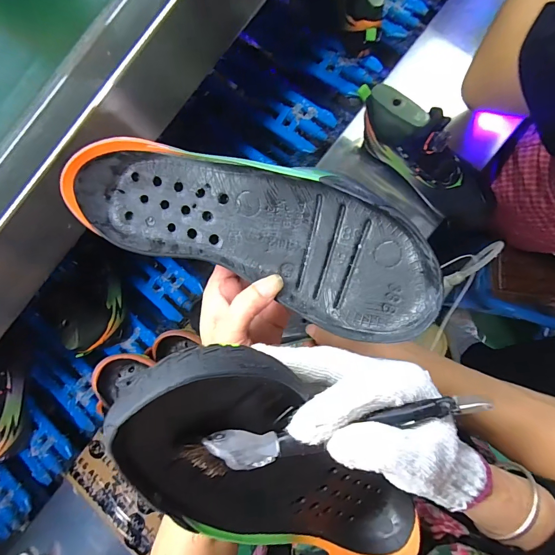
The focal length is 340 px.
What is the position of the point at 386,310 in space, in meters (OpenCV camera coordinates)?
(0.076, 0.023, 0.236)

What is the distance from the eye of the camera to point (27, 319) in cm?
68.3

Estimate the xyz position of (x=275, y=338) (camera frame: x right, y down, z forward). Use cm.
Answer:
(-0.1, 5.4, 29.7)

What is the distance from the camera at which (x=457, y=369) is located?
40.4 centimetres

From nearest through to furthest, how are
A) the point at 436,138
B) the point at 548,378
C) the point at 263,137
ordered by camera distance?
the point at 436,138 → the point at 263,137 → the point at 548,378

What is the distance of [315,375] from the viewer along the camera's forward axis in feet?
0.725

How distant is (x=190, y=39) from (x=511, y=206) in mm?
795

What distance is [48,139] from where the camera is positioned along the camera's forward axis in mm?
267

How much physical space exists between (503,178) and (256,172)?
644 millimetres

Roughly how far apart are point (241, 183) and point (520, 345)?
3.659 ft

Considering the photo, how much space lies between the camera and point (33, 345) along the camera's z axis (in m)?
0.689

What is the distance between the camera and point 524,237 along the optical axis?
689 mm

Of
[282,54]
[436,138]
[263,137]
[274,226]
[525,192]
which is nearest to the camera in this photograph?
[274,226]

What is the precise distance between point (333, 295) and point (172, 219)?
5.37 inches

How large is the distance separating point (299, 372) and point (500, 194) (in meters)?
0.675

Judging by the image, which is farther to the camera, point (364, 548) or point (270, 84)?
point (270, 84)

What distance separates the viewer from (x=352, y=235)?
244 millimetres

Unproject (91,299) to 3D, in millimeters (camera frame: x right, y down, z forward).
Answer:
(-320, 38, 584)

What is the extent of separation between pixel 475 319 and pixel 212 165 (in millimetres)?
1193

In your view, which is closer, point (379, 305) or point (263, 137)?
point (379, 305)

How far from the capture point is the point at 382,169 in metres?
0.610

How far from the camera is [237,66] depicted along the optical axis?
743 mm

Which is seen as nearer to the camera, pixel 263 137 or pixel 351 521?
pixel 351 521
